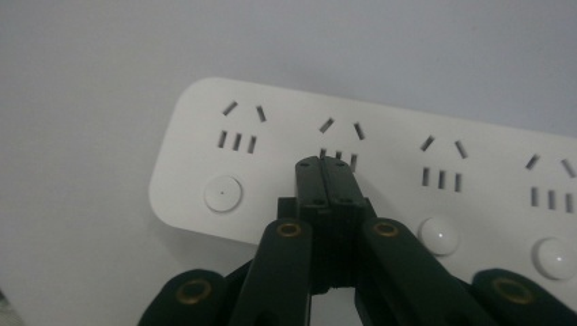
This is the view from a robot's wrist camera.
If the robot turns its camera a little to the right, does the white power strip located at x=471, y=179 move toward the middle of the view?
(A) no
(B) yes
B
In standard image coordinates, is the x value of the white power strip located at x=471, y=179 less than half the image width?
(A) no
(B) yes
A
